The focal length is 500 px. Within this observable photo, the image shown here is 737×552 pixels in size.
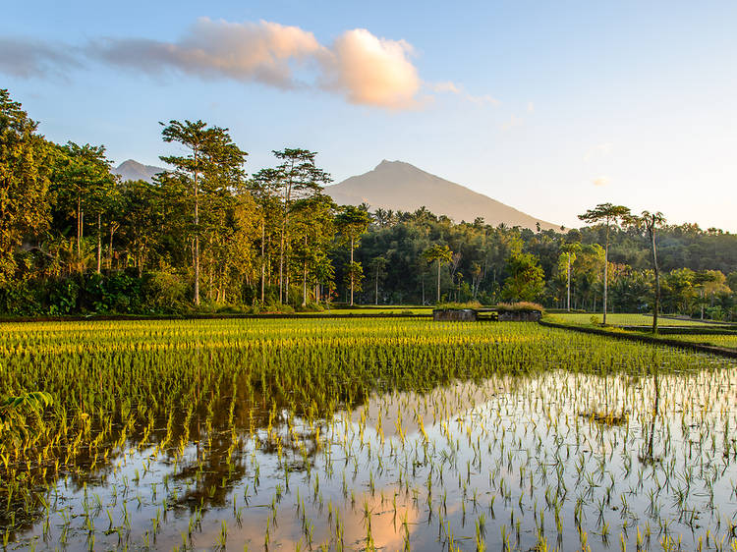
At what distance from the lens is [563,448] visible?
520cm

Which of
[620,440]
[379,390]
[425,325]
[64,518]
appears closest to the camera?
[64,518]

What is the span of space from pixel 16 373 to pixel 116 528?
7543 millimetres

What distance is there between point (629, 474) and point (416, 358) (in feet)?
24.5

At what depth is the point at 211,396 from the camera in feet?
25.0

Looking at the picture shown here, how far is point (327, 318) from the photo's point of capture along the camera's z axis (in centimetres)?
2758

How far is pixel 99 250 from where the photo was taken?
3064cm

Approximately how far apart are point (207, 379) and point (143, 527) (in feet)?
18.5

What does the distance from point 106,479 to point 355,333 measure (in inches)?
536

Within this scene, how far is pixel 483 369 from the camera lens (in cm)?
1040

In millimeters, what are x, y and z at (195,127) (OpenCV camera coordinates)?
(-9738, -8359, 28219)

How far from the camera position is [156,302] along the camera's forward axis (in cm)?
2680

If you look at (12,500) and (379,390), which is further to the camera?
(379,390)

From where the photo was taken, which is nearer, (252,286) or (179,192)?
(179,192)

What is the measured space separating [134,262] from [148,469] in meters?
36.7

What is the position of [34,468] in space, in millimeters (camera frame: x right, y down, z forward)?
(-3016, 1737, 4543)

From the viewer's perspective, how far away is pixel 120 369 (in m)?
9.74

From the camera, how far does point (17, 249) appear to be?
85.6ft

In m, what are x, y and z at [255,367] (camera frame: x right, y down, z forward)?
(-2.29, 1.87, 10.22)

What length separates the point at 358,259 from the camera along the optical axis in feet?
232

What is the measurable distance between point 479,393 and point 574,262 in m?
55.6

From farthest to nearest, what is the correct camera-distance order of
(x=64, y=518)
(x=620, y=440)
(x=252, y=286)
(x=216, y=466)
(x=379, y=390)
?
1. (x=252, y=286)
2. (x=379, y=390)
3. (x=620, y=440)
4. (x=216, y=466)
5. (x=64, y=518)

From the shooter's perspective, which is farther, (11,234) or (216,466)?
(11,234)
